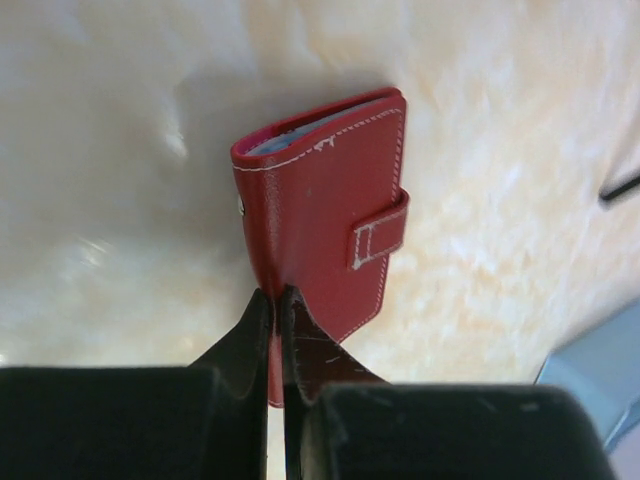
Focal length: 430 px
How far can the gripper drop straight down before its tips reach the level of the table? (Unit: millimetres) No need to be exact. The tool tip's height over the table is 26 millimetres.
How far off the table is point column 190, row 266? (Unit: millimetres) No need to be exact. Measured up from the table, point column 190, row 266 is at 0 millimetres.
